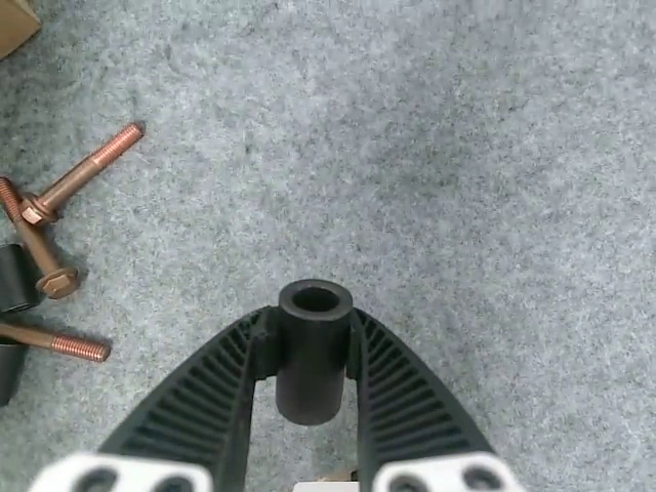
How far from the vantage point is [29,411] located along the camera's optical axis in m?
0.252

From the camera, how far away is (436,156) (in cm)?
25.4

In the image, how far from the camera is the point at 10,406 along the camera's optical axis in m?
0.252

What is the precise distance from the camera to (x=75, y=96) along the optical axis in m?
0.262

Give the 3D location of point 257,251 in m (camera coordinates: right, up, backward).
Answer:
(-0.044, -0.003, -0.253)

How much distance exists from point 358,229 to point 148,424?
0.181 meters

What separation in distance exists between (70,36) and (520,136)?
0.260 metres

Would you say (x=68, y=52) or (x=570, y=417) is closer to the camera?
(x=570, y=417)

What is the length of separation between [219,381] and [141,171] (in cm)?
19.5

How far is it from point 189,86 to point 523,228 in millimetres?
201

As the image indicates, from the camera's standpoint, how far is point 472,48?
257 millimetres

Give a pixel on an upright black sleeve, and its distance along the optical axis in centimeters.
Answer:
(313, 354), 11.8 centimeters

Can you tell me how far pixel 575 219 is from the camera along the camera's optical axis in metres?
0.250

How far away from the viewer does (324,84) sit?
10.16 inches

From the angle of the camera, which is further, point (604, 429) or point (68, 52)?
point (68, 52)

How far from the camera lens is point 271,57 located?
0.260 meters

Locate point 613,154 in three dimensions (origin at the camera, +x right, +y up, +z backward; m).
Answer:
(0.149, 0.050, -0.251)
